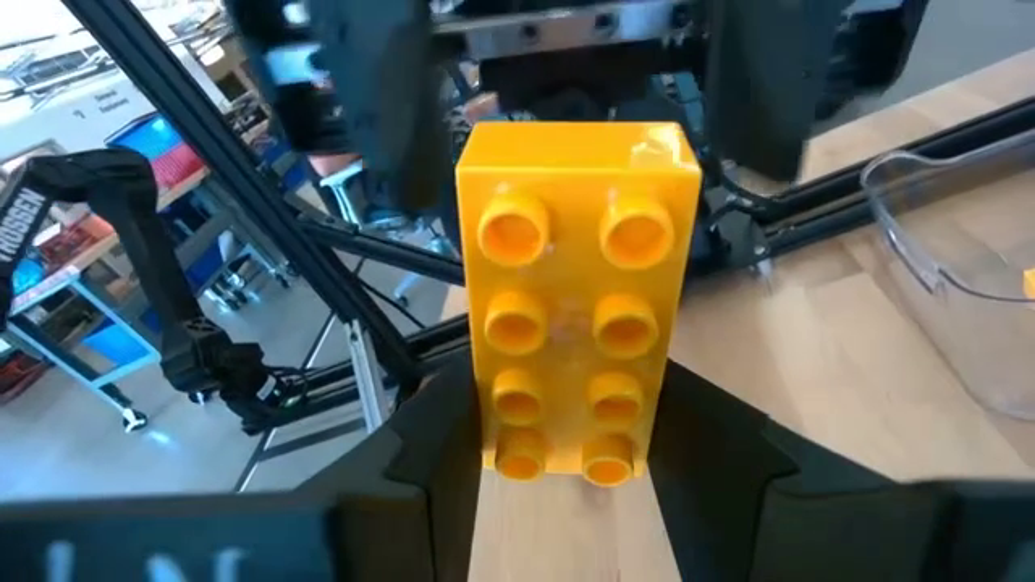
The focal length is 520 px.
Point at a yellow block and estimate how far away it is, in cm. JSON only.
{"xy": [578, 307], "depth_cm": 7.8}
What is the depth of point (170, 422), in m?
2.899
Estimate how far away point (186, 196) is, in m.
3.499
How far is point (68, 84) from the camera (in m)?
3.982
